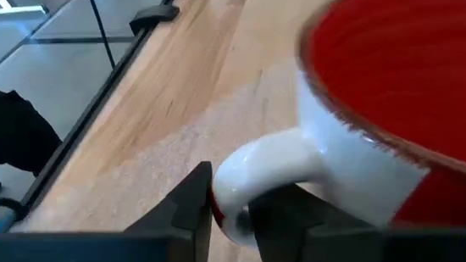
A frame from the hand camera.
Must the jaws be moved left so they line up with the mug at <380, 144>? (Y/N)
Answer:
N
